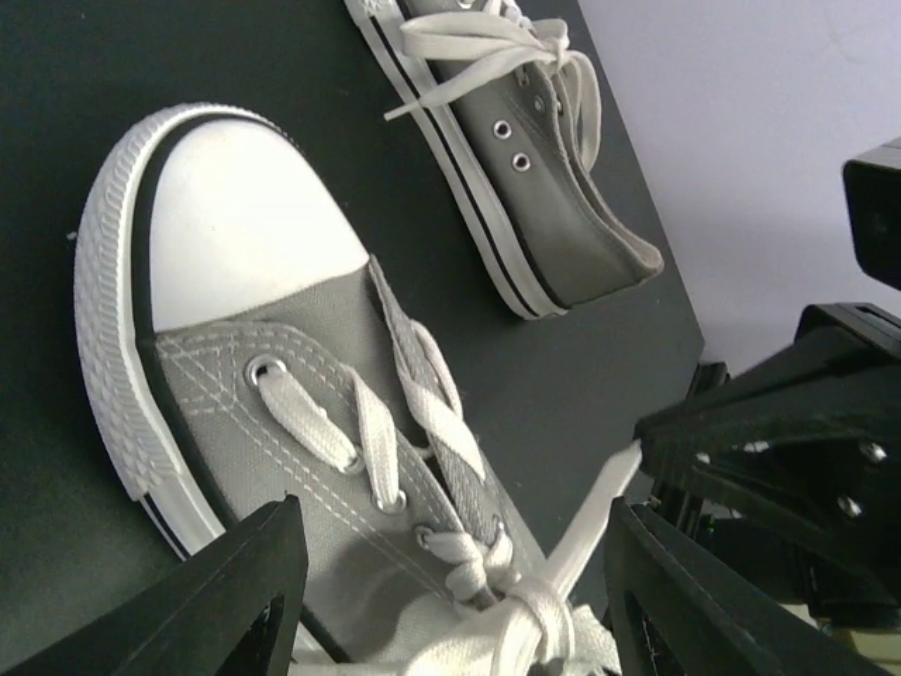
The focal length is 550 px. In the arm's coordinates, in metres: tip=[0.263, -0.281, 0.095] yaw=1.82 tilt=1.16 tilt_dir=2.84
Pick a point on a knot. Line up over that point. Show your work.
Knot: pixel (549, 609)
Spot straight below the gripper: (199, 555)
Gap right in the image ≈ 0.056 m
Gap up in the image ≈ -0.012 m
Image right, in the arm's axes = (cos(yaw), sin(yaw)) = (cos(1.82), sin(1.82)) = (-0.247, 0.969)
Image up, in the arm's axes = (-sin(yaw), cos(yaw)) = (-0.969, -0.247)
Move = gap right * image right + gap up * image up = 0.056 * (-0.247, 0.969) + (-0.012) * (-0.969, -0.247) = (-0.002, 0.057) m
Goal = tip + move = (0.263, -0.281) + (-0.002, 0.057) = (0.261, -0.224) m
Length of the move = sqrt((-0.002)^2 + 0.057^2) = 0.057 m
Lined up before the move (within 0.02 m)? 0.057 >= 0.02, so no
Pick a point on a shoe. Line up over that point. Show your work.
Shoe: pixel (496, 90)
Spot straight below the gripper: (199, 555)
Gap right in the image ≈ 0.072 m
Gap up in the image ≈ 0.205 m
Image right, in the arm's axes = (cos(yaw), sin(yaw)) = (cos(1.82), sin(1.82)) = (-0.247, 0.969)
Image up, in the arm's axes = (-sin(yaw), cos(yaw)) = (-0.969, -0.247)
Move = gap right * image right + gap up * image up = 0.072 * (-0.247, 0.969) + 0.205 * (-0.969, -0.247) = (-0.216, 0.019) m
Goal = tip + move = (0.263, -0.281) + (-0.216, 0.019) = (0.047, -0.262) m
Length of the move = sqrt((-0.216)^2 + 0.019^2) = 0.217 m
Lined up before the move (within 0.02 m)? 0.217 >= 0.02, so no
